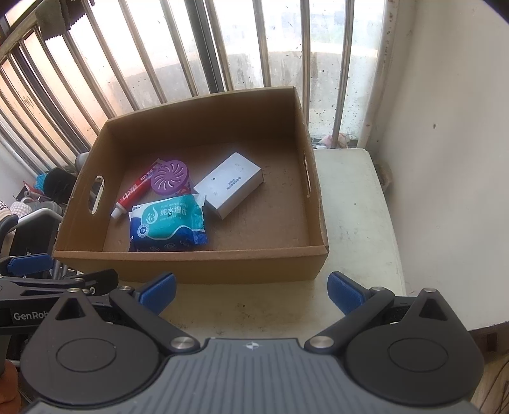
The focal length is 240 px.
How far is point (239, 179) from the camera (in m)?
0.336
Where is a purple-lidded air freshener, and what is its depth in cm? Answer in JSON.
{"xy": [170, 178], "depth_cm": 34.3}
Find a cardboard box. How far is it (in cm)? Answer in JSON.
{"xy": [273, 238], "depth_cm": 32.0}
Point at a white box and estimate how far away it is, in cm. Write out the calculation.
Location: (230, 183)
Edge pixels: (206, 204), (251, 162)
Size in pixels = sqrt((251 - 206)^2 + (204 - 162)^2) = 62 px
True size: about 9.2 cm
Depth = focal length * true size / size in pixels = 240 * 9.2 / 62 = 35.6 cm
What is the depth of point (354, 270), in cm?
29.4
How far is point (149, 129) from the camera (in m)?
0.376
